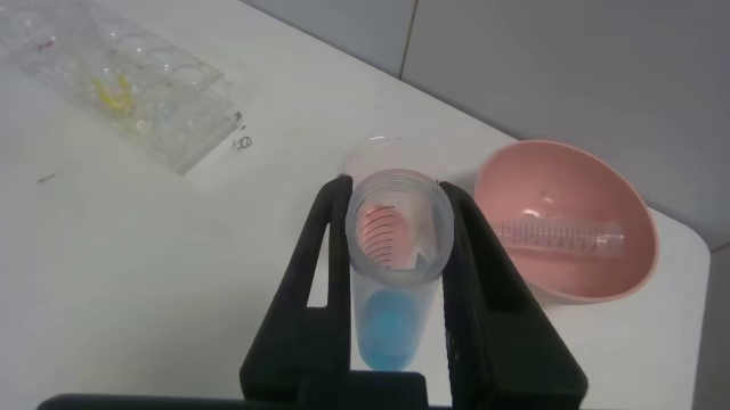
Q: Compare the depth of the point at x=196, y=310 and the point at x=91, y=95; which is closer to the camera?
A: The point at x=196, y=310 is the nearer one.
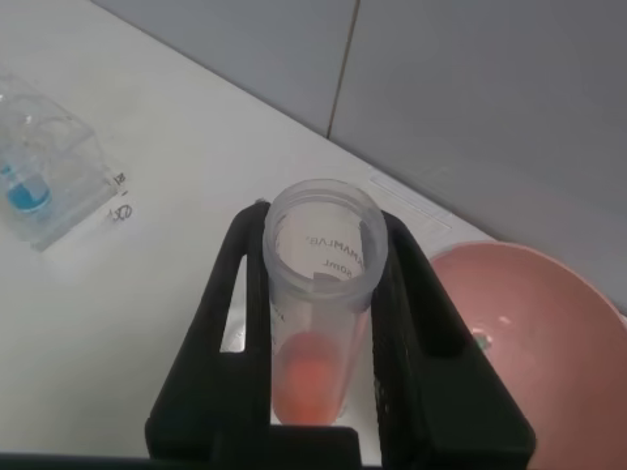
Q: Compare the depth of the tube near x=319, y=313 and the pink bowl near x=558, y=341; which is closer to the camera?
A: The tube is the nearer one.
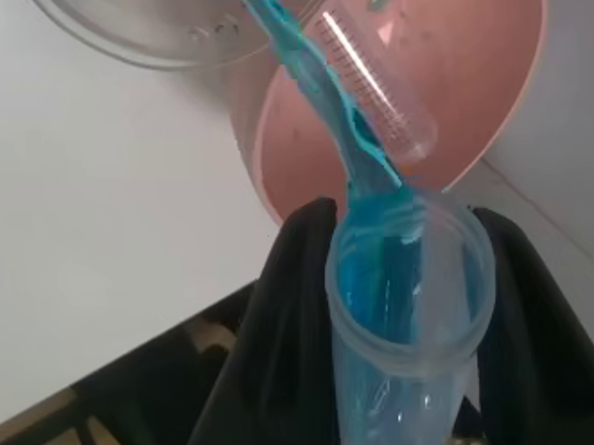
Q: Compare the depth of the point at x=183, y=201 and the point at x=90, y=104; which is closer to the camera?
A: The point at x=90, y=104 is the nearer one.
